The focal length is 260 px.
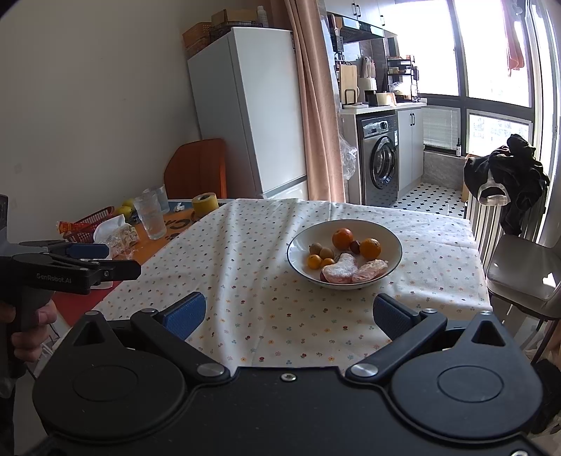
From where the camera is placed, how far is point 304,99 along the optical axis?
128.2 centimetres

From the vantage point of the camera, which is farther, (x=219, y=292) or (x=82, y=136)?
(x=82, y=136)

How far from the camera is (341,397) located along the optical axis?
4.7 centimetres

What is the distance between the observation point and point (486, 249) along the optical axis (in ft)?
3.564

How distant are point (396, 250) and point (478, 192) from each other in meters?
0.936

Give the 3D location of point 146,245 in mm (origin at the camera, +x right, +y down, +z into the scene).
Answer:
(-399, 40, 660)

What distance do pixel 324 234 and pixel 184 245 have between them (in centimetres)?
34.5

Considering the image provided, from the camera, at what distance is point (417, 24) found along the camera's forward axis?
1.902 meters

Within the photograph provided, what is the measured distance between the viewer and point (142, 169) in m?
1.322

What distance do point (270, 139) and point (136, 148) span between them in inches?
30.53

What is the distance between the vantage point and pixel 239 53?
3.203ft

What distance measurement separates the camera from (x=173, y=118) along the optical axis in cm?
136.0

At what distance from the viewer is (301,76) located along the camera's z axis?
1.226 meters

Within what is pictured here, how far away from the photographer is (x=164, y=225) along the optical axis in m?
0.702

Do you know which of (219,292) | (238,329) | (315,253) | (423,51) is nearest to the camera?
(238,329)

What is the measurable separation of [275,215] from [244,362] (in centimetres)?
44.6

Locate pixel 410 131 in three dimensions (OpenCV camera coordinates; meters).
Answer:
(1.185, -0.970, 2.203)

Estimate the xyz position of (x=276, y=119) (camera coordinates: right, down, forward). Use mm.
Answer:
(-61, -563, 1230)

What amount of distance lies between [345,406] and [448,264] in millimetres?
469

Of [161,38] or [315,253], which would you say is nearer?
[315,253]

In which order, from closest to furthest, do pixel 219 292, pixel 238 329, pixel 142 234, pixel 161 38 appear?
1. pixel 238 329
2. pixel 219 292
3. pixel 142 234
4. pixel 161 38

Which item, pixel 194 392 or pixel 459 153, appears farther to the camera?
pixel 459 153

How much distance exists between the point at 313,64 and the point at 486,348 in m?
1.494
